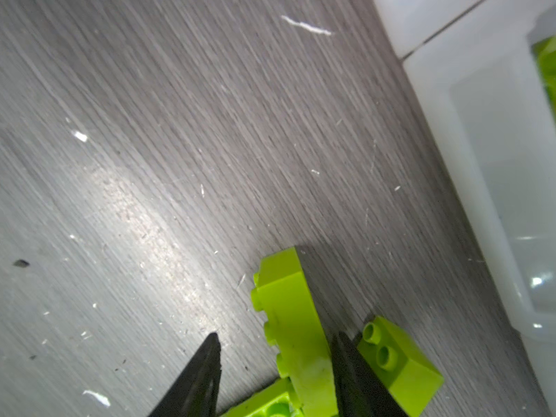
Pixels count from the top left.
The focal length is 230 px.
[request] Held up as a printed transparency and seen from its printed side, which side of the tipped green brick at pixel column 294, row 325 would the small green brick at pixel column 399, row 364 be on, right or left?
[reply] right
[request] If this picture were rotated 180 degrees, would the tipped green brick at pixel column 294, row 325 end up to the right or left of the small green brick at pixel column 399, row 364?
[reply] right
